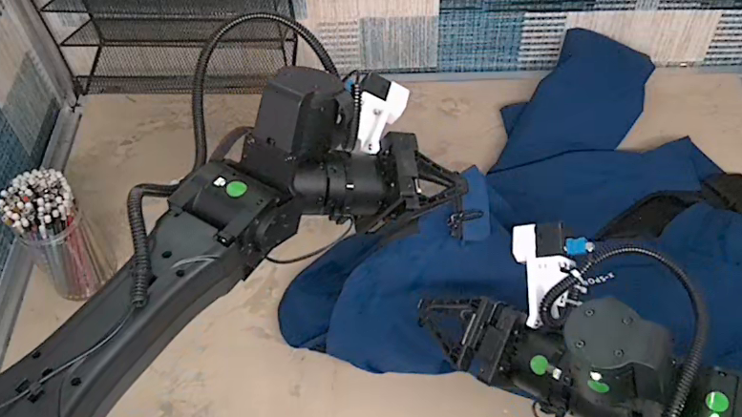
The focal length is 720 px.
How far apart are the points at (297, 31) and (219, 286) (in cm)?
26.9
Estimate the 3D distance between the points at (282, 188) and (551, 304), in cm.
24.4
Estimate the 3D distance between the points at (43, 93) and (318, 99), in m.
0.809
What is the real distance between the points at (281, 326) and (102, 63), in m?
0.528
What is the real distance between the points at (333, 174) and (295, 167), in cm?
5.2
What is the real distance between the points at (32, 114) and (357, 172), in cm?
76.2
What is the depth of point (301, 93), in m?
0.565
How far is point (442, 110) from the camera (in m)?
1.180
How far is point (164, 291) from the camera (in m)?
0.489
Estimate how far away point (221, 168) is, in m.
0.567
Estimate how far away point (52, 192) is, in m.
0.861
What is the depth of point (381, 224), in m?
0.671
